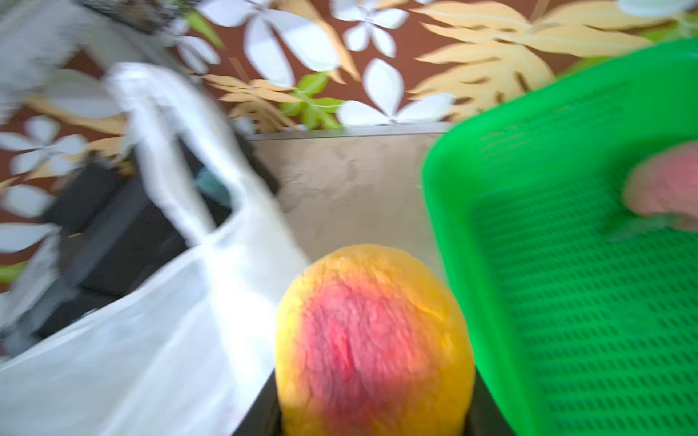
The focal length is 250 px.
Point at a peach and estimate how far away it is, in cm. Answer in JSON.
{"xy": [374, 339], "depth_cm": 6.2}
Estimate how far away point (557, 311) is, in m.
0.233
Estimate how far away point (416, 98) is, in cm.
41.3
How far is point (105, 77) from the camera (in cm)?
48.2
